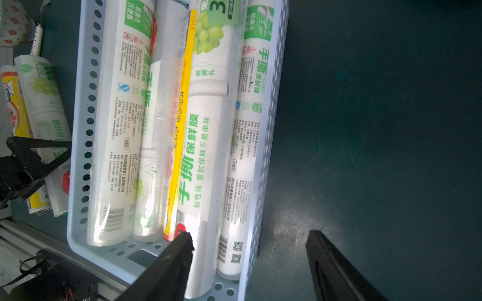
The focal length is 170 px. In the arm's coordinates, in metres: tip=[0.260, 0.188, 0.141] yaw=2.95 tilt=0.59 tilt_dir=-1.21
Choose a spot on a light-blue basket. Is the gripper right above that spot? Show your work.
Light-blue basket: pixel (109, 257)
Where the gripper would land: (281, 193)
Gap right in the picture ~ -0.198 m
Gap up in the picture ~ -0.073 m
Picture right, in the arm's axes = (cos(yaw), sin(yaw)) = (cos(2.95), sin(2.95)) = (-0.982, 0.190)
Picture up, in the arm's axes = (-sin(yaw), cos(yaw)) = (-0.190, -0.982)
Move = gap right * picture right + gap up * picture up = -0.198 * (-0.982, 0.190) + (-0.073) * (-0.190, -0.982) = (0.208, 0.034) m
Goal = tip + move = (0.260, 0.188) + (0.208, 0.034) = (0.468, 0.222) m
Length of the move = sqrt(0.208**2 + 0.034**2) = 0.211 m
Lined up (within 0.02 m)? 0.211 >= 0.02, so no
